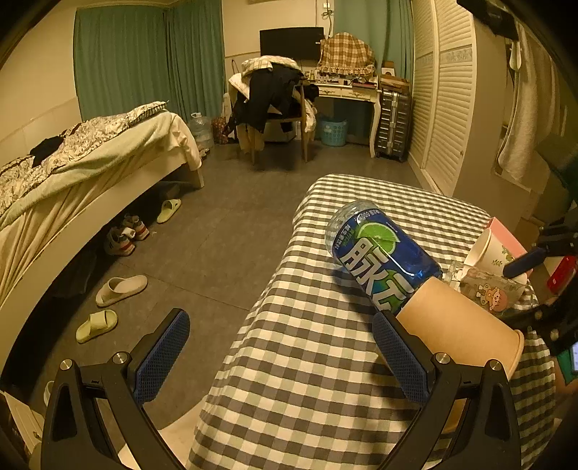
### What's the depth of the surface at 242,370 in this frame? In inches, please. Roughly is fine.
6

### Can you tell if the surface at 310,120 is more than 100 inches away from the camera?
No

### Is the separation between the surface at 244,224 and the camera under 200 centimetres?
Yes

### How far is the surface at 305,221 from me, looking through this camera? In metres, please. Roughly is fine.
0.30

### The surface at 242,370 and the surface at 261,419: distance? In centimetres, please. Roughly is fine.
4

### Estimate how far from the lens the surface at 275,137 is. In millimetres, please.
2135

